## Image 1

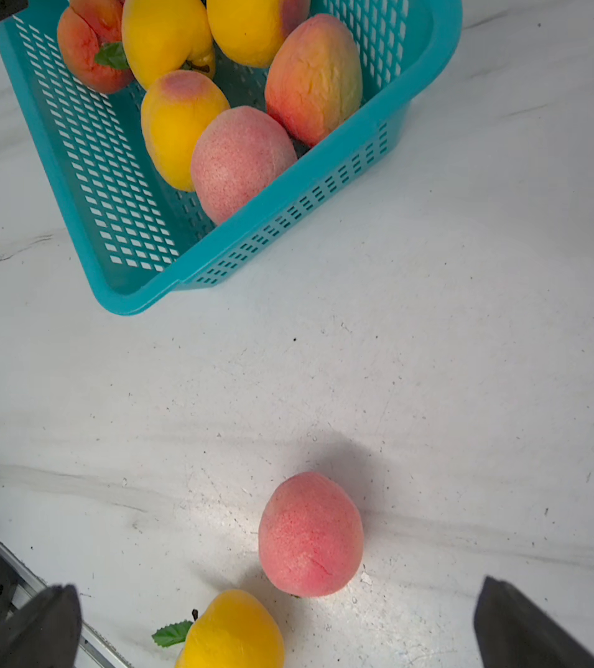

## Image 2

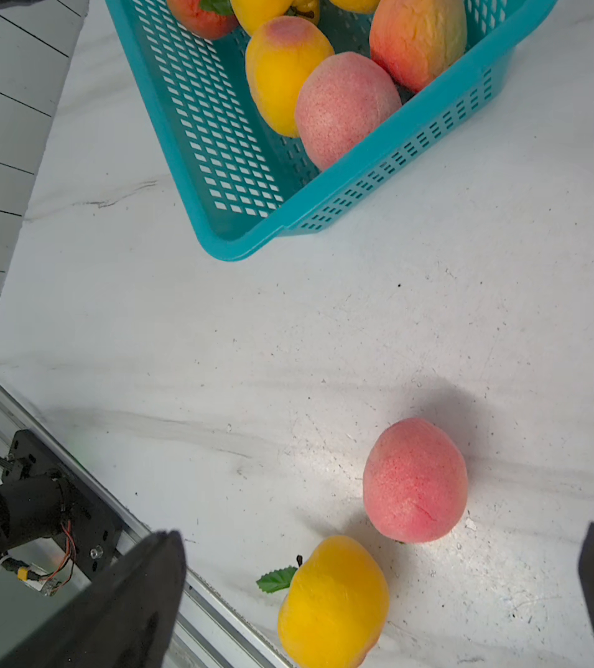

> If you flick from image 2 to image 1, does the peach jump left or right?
Left
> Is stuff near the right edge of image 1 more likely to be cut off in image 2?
Yes
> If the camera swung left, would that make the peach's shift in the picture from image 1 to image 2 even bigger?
Yes
